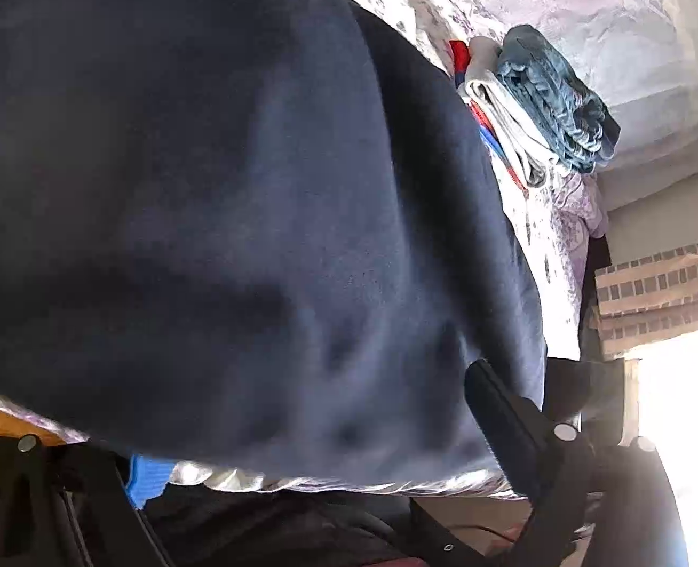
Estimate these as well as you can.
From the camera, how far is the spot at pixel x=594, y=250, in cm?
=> 90.1 centimeters or so.
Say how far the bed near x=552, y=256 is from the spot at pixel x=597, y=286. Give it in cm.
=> Estimated: 40.4 centimeters.
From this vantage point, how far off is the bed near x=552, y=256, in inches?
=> That's 24.2 inches.
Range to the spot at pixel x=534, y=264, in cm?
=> The depth is 46.3 centimeters.
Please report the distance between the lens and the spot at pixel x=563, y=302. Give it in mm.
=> Somewhere near 670 millimeters.
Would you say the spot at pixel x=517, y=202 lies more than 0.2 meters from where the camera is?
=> Yes
